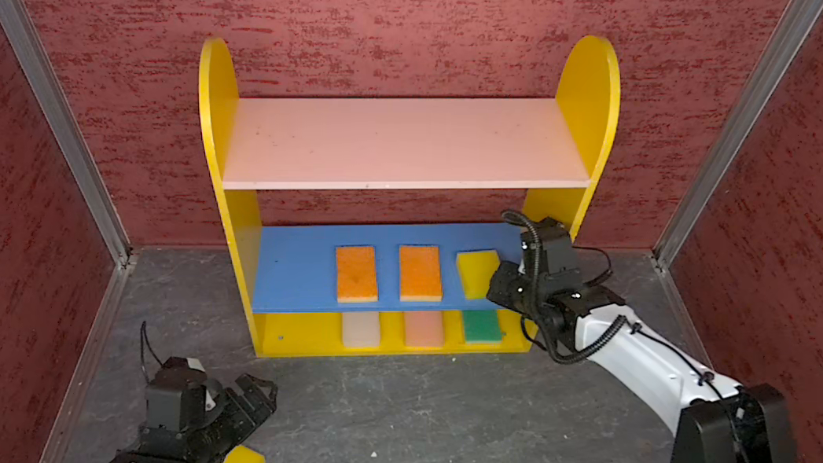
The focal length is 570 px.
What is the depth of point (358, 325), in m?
1.066
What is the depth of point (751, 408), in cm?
53.0
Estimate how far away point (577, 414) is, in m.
0.991
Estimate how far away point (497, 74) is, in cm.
95.4
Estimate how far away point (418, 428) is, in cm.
97.3
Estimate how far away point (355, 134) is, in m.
0.822
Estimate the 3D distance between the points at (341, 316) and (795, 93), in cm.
83.5
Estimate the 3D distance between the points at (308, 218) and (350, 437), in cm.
48.2
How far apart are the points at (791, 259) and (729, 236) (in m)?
0.168
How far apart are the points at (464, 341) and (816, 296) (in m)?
0.542
